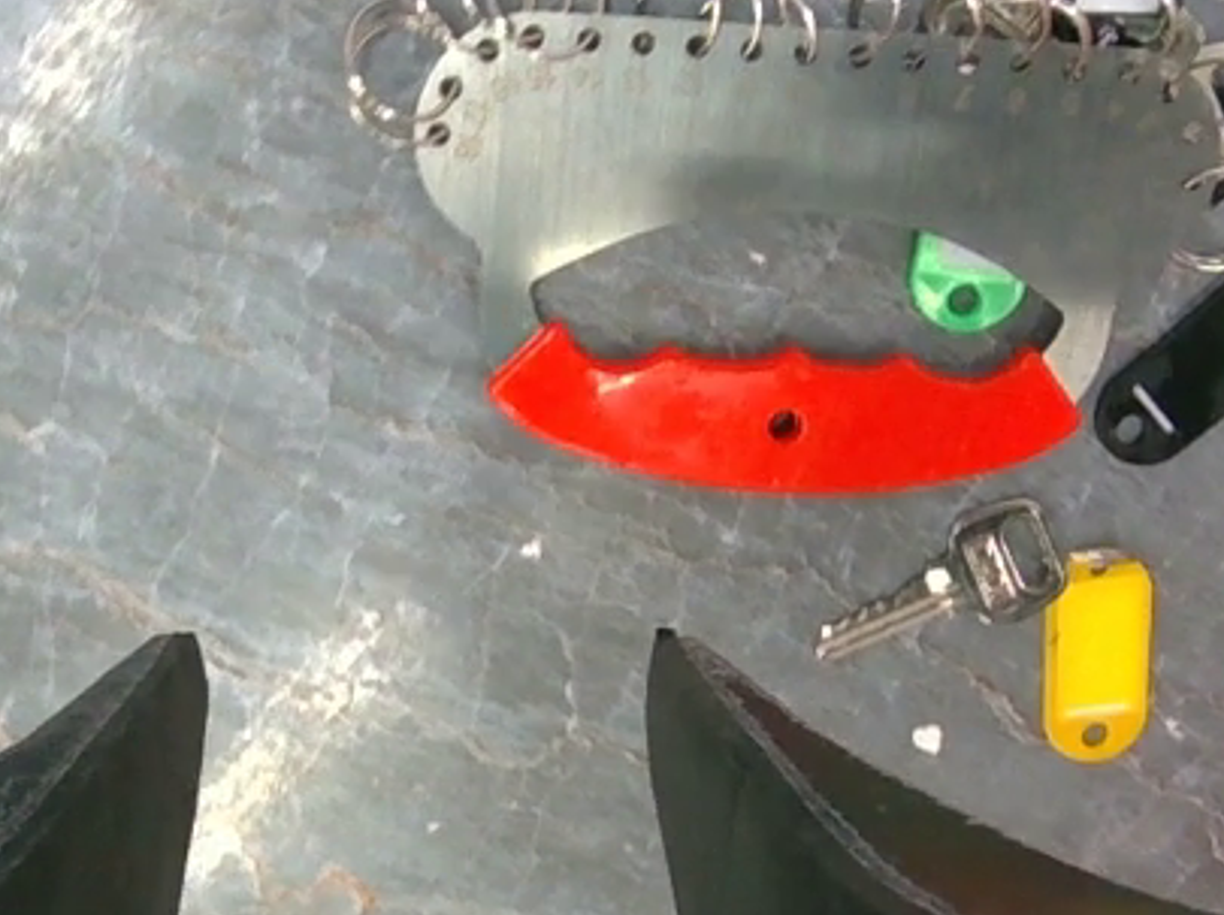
- Suppose the yellow-tagged key at pixel x=1101, y=614 and a cup placed at the exact middle of the image trade positions. Which way does the yellow-tagged key at pixel x=1101, y=614 travel, left or right?
- Left
- Turned upside down by a half turn, would the image show the yellow-tagged key at pixel x=1101, y=614 in its right half?
- No
